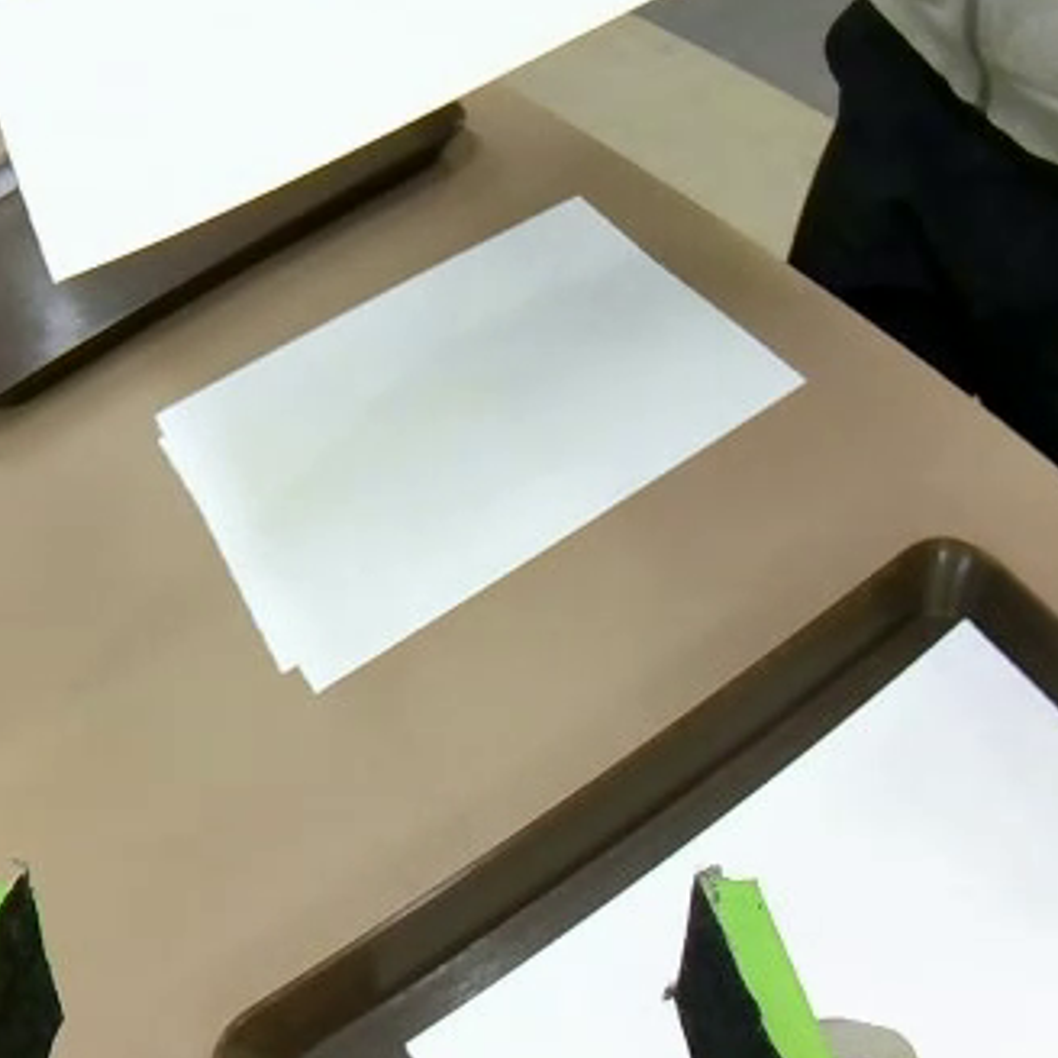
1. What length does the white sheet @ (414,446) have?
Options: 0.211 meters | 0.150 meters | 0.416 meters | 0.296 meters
0.296 meters
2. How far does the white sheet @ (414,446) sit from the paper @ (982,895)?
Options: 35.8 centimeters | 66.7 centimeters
35.8 centimeters
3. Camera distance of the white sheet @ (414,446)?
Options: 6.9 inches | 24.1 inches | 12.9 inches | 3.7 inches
24.1 inches
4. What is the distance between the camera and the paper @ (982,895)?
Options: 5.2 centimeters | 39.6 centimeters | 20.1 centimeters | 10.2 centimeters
39.6 centimeters
